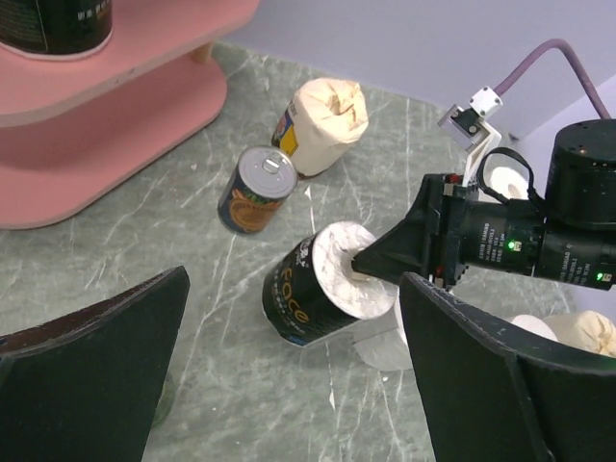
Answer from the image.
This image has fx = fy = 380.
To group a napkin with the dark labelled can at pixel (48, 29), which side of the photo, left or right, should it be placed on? left
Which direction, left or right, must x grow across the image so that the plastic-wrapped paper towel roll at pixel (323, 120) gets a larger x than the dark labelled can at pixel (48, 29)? right
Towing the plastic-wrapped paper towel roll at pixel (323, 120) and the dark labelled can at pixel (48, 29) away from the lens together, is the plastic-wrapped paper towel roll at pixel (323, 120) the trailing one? no
